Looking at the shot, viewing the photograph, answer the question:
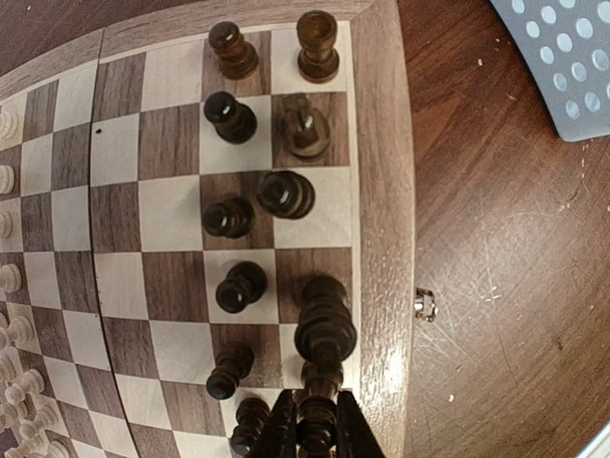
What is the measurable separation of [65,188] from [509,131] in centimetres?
22.6

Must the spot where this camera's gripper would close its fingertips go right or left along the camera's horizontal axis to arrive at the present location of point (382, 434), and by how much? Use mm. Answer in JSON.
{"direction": "right", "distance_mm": 32}

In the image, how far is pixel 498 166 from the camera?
0.141 metres

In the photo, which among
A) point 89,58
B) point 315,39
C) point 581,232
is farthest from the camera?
point 581,232

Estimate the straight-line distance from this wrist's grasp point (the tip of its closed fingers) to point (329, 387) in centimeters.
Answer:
1.2

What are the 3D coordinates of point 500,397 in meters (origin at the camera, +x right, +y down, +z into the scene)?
(0.110, 0.093, 0.151)

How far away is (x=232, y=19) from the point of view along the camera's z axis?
115 millimetres

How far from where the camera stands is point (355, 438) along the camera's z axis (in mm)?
66

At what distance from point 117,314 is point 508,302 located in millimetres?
195

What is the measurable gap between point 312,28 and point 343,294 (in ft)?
0.308

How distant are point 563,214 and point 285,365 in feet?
0.542

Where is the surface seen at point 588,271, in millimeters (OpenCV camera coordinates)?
(164, 19, 143)

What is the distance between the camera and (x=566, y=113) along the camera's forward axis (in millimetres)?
117

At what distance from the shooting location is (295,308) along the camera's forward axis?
0.125 m

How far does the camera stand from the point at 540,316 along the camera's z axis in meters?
0.146

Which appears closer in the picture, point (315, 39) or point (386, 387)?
point (315, 39)

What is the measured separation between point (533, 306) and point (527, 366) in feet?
0.124

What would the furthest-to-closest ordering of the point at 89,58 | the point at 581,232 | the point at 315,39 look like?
the point at 581,232 → the point at 89,58 → the point at 315,39

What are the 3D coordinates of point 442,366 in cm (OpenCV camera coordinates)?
(6.8, 6.7, 15.0)

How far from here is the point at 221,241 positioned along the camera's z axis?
0.406 ft

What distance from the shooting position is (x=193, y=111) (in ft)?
0.392

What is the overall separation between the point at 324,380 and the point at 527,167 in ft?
0.468

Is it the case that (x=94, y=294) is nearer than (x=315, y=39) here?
No

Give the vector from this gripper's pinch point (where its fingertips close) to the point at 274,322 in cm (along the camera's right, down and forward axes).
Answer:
(-1.7, -1.9, 3.3)

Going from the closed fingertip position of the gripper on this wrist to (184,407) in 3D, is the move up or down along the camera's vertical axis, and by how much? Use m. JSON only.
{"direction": "down", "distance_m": 0.028}

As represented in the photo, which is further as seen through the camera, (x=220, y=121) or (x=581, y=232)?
(x=581, y=232)

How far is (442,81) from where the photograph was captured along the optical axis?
0.138m
